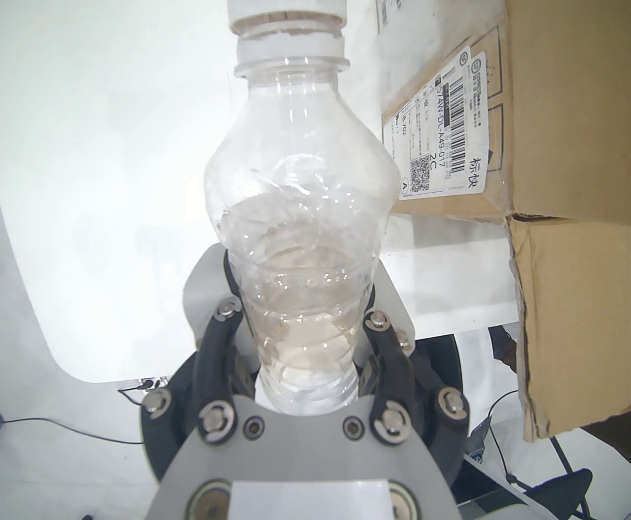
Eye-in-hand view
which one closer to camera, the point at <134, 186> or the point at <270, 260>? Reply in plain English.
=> The point at <270, 260> is closer.
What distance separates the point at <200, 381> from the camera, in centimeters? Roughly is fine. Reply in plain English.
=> It's roughly 7 cm from the lens.
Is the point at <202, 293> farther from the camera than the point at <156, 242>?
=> no
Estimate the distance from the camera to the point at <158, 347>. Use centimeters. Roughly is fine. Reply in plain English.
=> 29 cm or so.
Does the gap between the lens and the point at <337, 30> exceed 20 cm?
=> no
